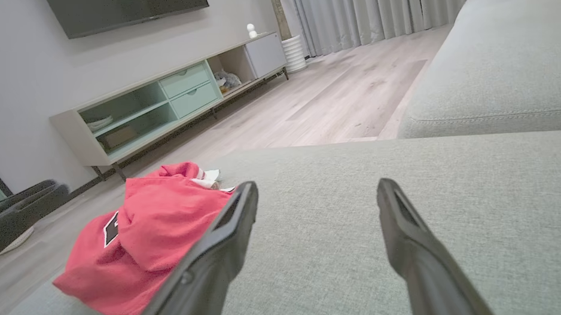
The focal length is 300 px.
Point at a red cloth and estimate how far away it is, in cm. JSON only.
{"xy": [113, 276], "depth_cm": 25.5}
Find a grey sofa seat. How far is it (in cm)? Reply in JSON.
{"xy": [558, 207], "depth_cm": 20.2}
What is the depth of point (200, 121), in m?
2.716
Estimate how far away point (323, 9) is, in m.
3.609
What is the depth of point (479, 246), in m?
0.195
